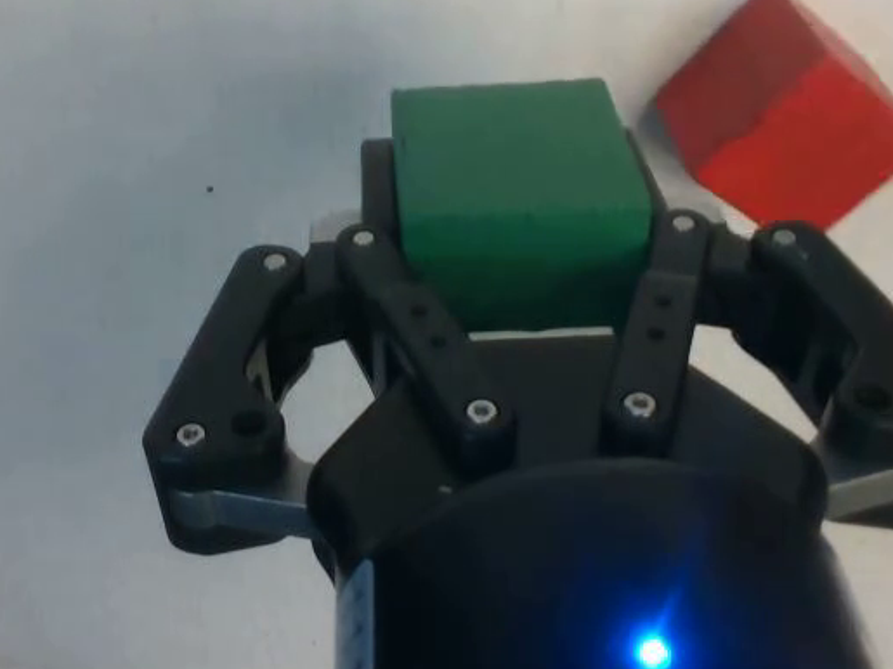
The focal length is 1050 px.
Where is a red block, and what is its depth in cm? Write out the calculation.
Position in the image: (781, 120)
Endpoints: (706, 45), (860, 199)
Span in the image = √((860 - 706)² + (199 - 45)²) = 218 px
Physical span ≈ 6.7 cm
Distance = focal length · physical span / span in the image = 1050 · 6.7 / 218 = 32.3 cm
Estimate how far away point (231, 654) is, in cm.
56.0
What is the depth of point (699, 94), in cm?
32.9
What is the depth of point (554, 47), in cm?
33.8
